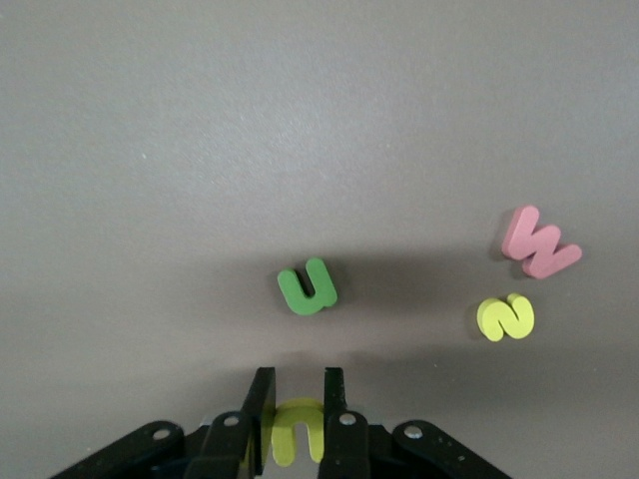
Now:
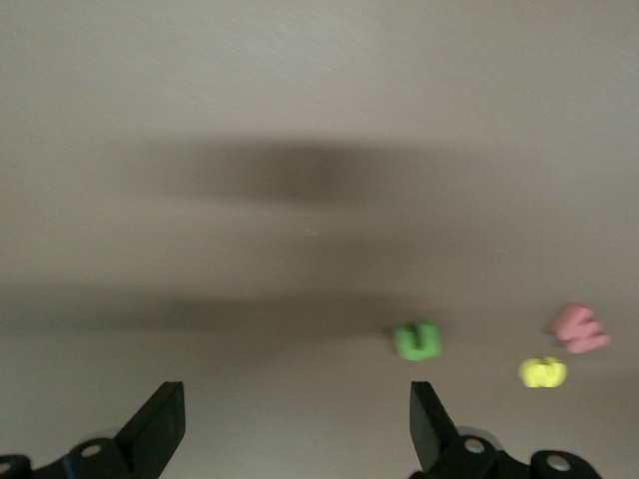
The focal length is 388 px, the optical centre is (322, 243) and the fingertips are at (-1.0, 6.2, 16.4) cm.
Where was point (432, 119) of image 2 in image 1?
out of view
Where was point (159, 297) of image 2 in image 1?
out of view
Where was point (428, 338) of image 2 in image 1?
[317, 278]
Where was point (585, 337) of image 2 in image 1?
[546, 252]
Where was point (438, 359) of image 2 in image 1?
[347, 313]
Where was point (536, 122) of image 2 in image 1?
out of view
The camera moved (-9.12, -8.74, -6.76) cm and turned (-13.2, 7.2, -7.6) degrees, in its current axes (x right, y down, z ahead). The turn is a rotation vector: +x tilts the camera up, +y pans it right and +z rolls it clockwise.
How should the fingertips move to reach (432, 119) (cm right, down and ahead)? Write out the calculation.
In image 1: out of view, so can't triangulate
Depth by eye ≈ 20.6 cm
Right of the camera = (x − centre x) × depth / focal length = (432 − 322) × 20.6 / 388 = 5.8 cm
Down from the camera = (y − centre y) × depth / focal length = (119 − 243) × 20.6 / 388 = -6.6 cm
Offset = (right, down, depth) − fingertips = (5.8, -6.6, 20.6) − (-1.0, 6.2, 16.4) = (6.8, -12.8, 4.2) cm
Between the fingers? no
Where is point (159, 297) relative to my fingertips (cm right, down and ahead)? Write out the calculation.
In image 1: out of view, so can't triangulate
Depth by eye ≈ 22.9 cm
Right of the camera = (x − centre x) × depth / focal length = (159 − 322) × 22.9 / 388 = -9.6 cm
Down from the camera = (y − centre y) × depth / focal length = (297 − 243) × 22.9 / 388 = 3.2 cm
Offset = (right, down, depth) − fingertips = (-9.6, 3.2, 22.9) − (-1.0, 6.2, 16.4) = (-8.6, -3.0, 6.5) cm
Between the fingers? no
